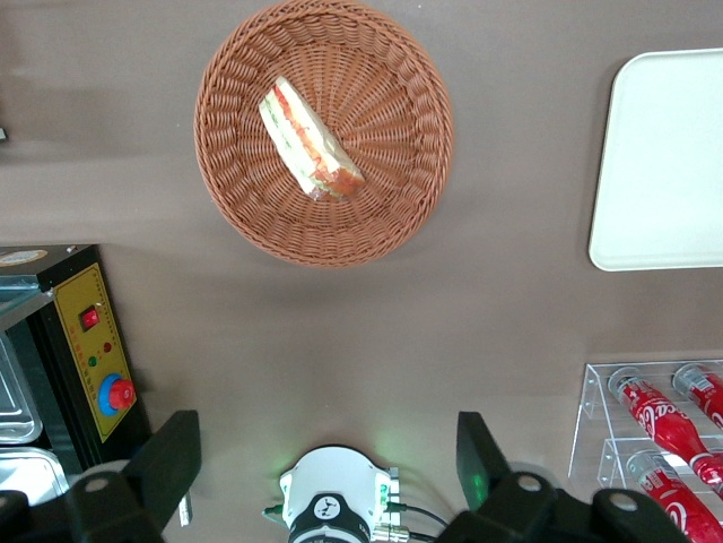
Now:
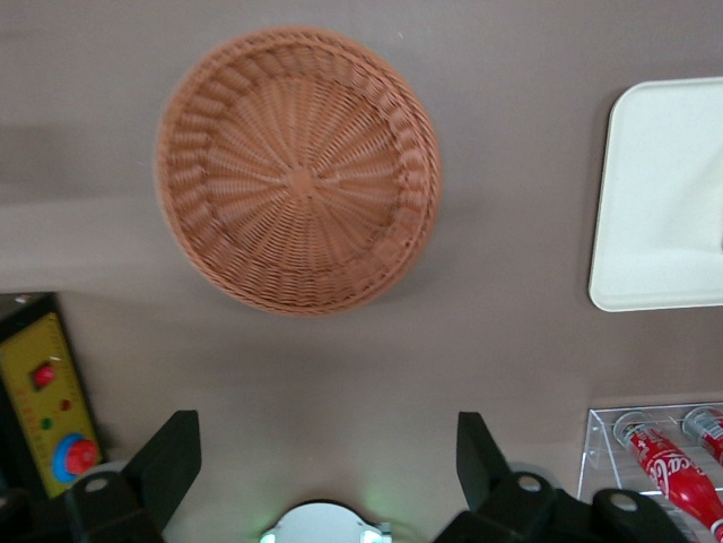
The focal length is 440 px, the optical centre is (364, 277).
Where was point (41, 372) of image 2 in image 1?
[88, 315]
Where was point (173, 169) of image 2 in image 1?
[209, 128]
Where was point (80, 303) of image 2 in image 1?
[120, 255]
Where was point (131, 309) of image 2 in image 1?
[166, 261]
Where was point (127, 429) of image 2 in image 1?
[158, 374]
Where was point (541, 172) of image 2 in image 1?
[547, 137]
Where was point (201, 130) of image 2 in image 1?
[235, 93]
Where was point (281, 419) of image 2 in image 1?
[301, 367]
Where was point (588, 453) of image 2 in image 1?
[583, 405]
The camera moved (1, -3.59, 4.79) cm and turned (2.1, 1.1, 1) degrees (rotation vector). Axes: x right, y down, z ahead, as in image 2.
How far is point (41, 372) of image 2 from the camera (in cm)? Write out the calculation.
In image 1: (88, 315)
Lens distortion: small
With the camera's turn undone = (88, 315) rotated by (-2.1, -1.1, -1) degrees = (76, 337)
Parallax in x = 76 - 41 = 35 px
Pixels from centre = 76 - 364 = -288 px
Depth = (focal length · move right - pixels from centre · move ahead) / parallax = (440 · 1 - (-288) · 4.79) / 35 = (440 - (-1379.52)) / 35 = 1819.52 / 35 = 52.0 cm
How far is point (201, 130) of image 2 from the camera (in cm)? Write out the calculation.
In image 1: (235, 93)
Lens distortion: small
With the camera's turn undone = (235, 93) rotated by (-2.1, -1.1, -1) degrees = (225, 113)
Parallax in x = 225 - 201 = 24 px
Pixels from centre = 225 - 364 = -139 px
Depth = (focal length · move right - pixels from centre · move ahead) / parallax = (440 · 1 - (-139) · 4.79) / 24 = (440 - (-665.81)) / 24 = 1105.81 / 24 = 46.1 cm
